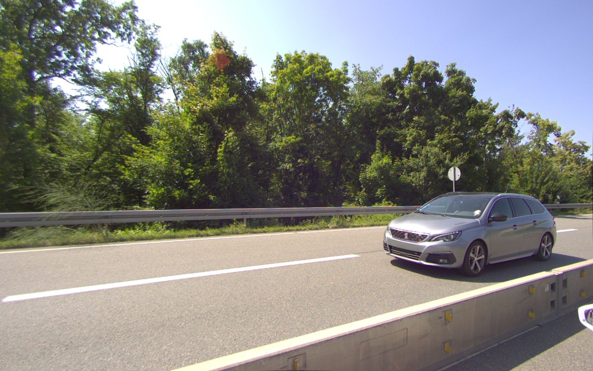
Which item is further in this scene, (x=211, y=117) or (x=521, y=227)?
(x=211, y=117)

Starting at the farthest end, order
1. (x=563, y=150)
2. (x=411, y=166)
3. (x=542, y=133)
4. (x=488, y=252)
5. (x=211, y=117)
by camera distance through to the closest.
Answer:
(x=563, y=150), (x=542, y=133), (x=411, y=166), (x=211, y=117), (x=488, y=252)

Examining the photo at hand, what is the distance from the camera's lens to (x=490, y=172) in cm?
2573

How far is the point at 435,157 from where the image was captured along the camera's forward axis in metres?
20.8

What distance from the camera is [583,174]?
3602 centimetres

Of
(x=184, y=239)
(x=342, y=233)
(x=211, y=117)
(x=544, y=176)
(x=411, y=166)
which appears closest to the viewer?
(x=184, y=239)

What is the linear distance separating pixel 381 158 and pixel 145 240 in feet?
50.3

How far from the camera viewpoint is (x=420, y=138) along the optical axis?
2263 cm

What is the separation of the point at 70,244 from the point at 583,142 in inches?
2004

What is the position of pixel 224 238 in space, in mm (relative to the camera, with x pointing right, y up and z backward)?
(-2087, -1362, -8546)

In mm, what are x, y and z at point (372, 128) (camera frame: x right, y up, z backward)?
(6540, 4993, -26838)

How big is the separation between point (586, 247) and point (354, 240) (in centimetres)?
604

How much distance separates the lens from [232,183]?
14372 mm

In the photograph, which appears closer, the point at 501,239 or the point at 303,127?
the point at 501,239

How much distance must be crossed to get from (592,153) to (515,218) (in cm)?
5495

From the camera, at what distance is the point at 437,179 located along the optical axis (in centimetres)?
2126

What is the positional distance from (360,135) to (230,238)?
2373 centimetres

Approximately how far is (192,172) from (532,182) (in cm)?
2992

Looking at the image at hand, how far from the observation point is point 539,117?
1189 inches

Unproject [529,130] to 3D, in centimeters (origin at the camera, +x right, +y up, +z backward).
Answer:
(2456, 579, -3231)

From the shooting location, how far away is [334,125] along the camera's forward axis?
26.0m

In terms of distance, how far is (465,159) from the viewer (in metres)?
23.8

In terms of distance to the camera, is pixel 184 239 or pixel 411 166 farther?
pixel 411 166
